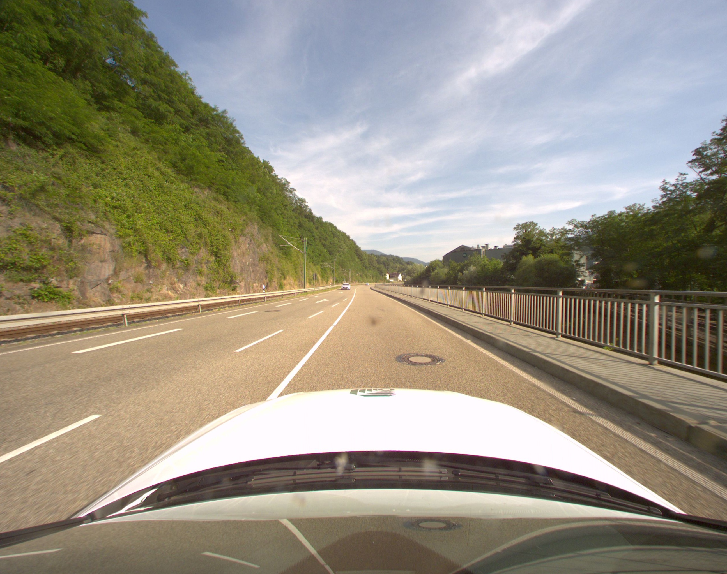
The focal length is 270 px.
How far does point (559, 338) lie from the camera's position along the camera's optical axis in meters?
6.10

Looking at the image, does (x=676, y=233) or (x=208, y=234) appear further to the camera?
(x=676, y=233)

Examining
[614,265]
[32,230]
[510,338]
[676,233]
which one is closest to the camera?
[510,338]

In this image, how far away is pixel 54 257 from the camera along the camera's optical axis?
43.0ft

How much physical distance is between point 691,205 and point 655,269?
22.7 ft

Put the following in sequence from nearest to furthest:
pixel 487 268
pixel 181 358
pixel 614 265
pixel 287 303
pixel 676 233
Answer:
pixel 181 358 < pixel 287 303 < pixel 676 233 < pixel 614 265 < pixel 487 268

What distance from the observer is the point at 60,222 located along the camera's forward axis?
13.6m

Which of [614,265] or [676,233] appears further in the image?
[614,265]

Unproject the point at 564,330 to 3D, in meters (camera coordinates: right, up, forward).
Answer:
(4.60, -1.04, 6.40)

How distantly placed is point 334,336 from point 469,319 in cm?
462

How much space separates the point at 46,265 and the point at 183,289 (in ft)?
29.1

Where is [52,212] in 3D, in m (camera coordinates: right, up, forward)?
(-15.68, 3.57, 13.49)

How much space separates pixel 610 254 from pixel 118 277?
49.8 m

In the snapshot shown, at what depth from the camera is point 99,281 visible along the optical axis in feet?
50.7

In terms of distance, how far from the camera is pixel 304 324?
9.70 meters

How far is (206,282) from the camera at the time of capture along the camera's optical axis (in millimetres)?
25424

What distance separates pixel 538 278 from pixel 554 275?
2387mm

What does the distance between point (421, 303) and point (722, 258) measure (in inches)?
1058

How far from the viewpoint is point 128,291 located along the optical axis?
17354 mm

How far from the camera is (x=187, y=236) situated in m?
22.4

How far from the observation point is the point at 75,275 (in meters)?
14.0

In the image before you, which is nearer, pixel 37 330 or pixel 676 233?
pixel 37 330

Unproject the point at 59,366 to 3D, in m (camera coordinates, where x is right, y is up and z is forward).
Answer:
(-5.72, -1.48, 5.04)
